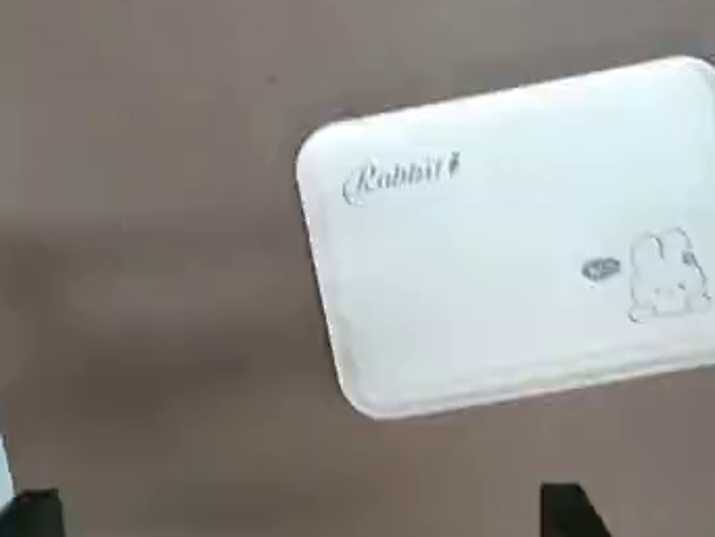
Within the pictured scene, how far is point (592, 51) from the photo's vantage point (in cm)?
55.6

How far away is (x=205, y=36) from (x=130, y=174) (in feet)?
0.377

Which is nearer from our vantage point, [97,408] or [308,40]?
[308,40]

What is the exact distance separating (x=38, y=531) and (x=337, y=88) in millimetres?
470

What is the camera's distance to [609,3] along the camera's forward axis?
1.800ft

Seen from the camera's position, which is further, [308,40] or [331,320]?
[331,320]

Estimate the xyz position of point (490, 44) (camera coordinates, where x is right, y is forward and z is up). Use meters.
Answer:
(0.093, 0.558, 0.157)

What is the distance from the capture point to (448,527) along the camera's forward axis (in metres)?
0.633

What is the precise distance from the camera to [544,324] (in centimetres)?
59.6

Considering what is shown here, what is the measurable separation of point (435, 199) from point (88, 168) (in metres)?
0.255

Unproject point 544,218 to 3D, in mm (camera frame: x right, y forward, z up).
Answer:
(134, 581, 37)

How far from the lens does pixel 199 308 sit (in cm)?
60.7

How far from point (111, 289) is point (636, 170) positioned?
39.3cm

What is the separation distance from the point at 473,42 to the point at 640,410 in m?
0.297

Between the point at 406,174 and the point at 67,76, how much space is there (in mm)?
256

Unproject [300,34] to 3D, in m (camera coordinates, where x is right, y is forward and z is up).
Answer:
(-0.041, 0.563, 0.166)

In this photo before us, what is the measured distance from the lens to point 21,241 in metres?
0.603

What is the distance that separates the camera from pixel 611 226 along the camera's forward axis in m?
0.580

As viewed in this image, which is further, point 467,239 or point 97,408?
point 97,408

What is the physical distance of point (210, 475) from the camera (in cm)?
63.4

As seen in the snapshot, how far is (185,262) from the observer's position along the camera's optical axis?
0.601m
